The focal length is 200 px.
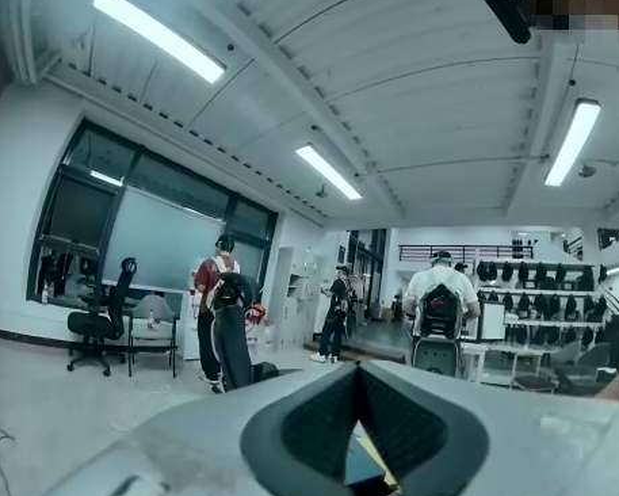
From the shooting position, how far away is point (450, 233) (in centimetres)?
431.9

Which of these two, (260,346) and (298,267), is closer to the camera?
(260,346)

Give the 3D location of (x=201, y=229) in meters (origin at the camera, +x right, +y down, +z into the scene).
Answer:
(-1.723, -0.295, 3.168)

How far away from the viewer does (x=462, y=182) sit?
7.519ft

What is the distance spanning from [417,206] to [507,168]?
5.516 feet

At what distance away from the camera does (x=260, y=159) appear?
2.979 metres

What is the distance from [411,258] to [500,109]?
3.936m

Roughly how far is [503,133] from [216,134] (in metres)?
3.378

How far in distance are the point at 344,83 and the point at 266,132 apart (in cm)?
117.9

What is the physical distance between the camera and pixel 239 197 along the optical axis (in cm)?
366.0

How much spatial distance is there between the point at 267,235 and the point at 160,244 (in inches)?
75.34

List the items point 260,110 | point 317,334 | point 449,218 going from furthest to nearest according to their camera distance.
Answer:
point 317,334 → point 449,218 → point 260,110

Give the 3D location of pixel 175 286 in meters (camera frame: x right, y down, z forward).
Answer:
(-2.028, 0.549, 2.877)

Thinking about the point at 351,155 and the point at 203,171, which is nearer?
the point at 351,155

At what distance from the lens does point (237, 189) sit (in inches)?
137.30

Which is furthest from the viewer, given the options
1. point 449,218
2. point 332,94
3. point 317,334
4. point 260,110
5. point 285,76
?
point 317,334

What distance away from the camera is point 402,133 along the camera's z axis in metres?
1.875

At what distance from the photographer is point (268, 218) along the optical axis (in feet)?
13.586

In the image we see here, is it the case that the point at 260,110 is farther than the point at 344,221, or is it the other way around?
the point at 344,221

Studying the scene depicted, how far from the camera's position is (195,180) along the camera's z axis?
121.45 inches

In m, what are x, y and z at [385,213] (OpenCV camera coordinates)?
(1.497, -0.709, 3.859)

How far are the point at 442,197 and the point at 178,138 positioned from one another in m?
3.982

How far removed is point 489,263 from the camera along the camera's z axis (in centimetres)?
206.9
